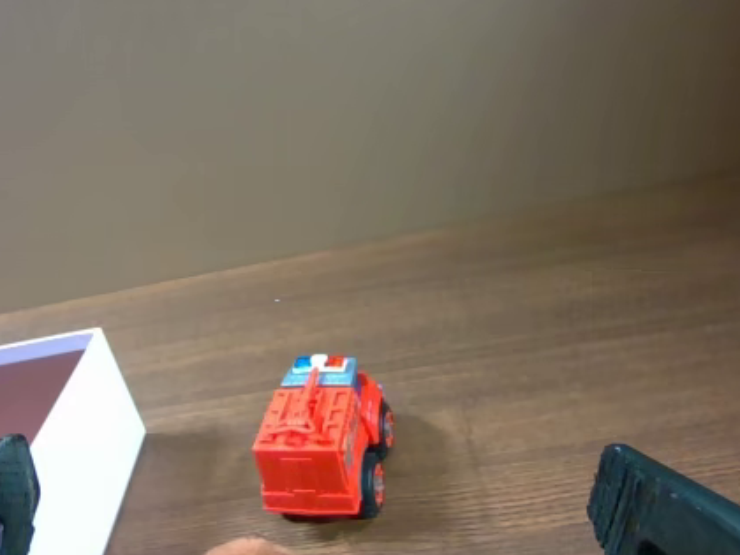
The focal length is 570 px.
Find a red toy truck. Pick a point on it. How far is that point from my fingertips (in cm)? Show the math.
Where the fingertips would meet: pixel (323, 465), depth ≈ 9.5 cm
Red toy truck: pixel (323, 441), depth ≈ 27.8 cm
Forward = object depth - fingertip depth = 27.8 - 9.5 = 18.3 cm
Right of the fingertips ≈ 0.0 cm
Down from the fingertips ≈ 5.6 cm
Distance = sqrt(forward^2 + right^2 + down^2) = sqrt(18.3^2 + 0.0^2 + 5.6^2) = 19.1 cm
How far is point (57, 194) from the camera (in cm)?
60.5
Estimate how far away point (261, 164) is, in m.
0.60
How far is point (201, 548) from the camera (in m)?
0.31
